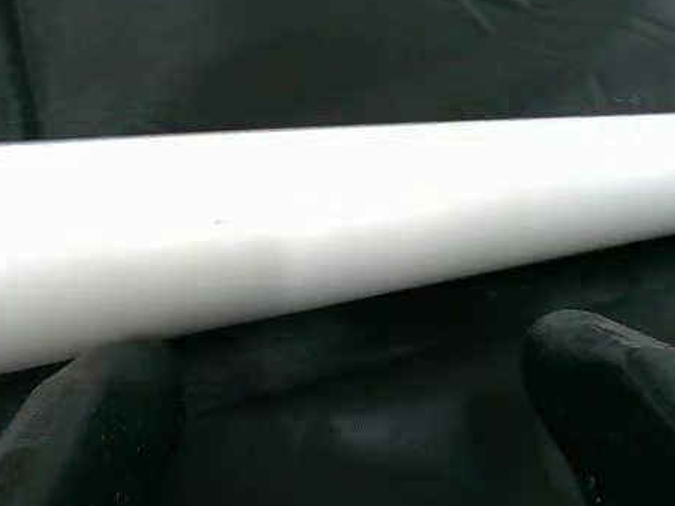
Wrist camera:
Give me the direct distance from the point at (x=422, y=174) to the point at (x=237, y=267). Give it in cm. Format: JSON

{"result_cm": 4}

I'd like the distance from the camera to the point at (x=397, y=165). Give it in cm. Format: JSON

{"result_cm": 11}

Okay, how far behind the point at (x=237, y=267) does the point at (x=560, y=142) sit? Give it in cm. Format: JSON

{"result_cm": 3}

